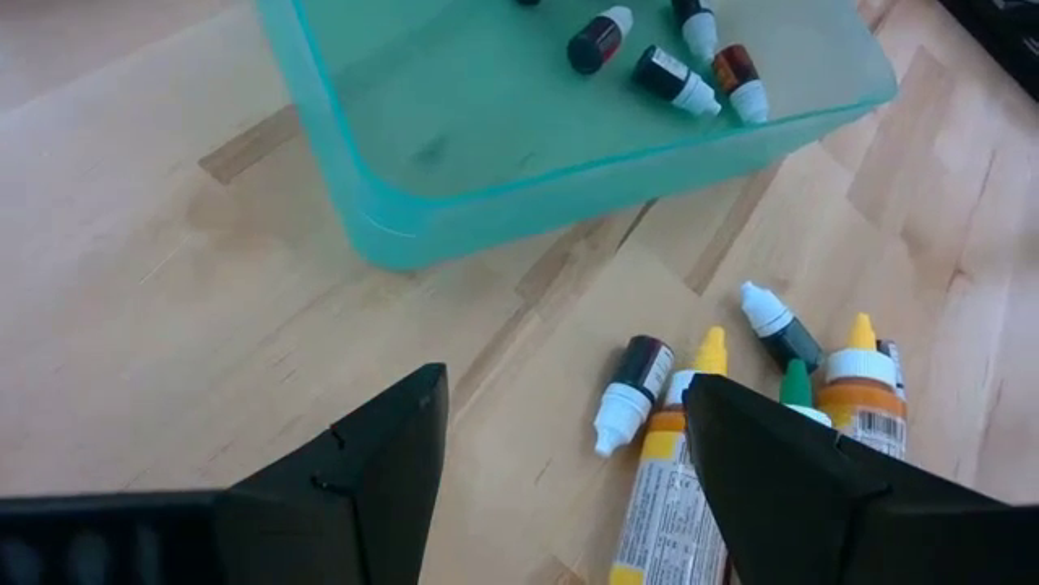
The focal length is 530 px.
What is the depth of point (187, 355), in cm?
16.1
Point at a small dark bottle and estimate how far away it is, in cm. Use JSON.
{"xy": [593, 46], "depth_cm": 24.4}
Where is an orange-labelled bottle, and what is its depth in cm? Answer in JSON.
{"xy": [861, 400], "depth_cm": 22.1}
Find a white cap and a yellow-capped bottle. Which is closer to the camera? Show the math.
White cap: at (767, 311), depth ≈ 23.7 cm
Yellow-capped bottle: at (672, 546), depth ≈ 16.6 cm
Compare the depths: 16.6 < 23.7
Closer to the camera: yellow-capped bottle
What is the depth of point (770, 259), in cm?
26.8
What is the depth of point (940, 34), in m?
0.423
